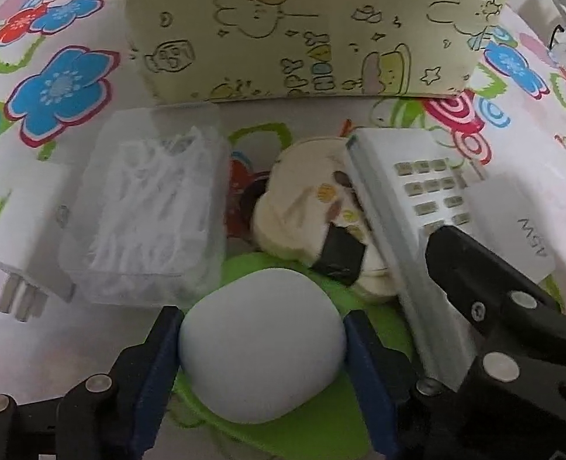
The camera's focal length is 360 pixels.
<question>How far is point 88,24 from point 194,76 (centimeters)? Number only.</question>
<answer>16</answer>
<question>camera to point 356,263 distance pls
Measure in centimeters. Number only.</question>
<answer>14</answer>
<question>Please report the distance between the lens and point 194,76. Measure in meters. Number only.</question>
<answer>0.16</answer>
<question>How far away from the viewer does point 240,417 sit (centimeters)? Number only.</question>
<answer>10</answer>
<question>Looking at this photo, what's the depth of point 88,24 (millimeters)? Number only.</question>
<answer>224</answer>
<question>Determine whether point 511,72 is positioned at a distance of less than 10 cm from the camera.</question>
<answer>no</answer>
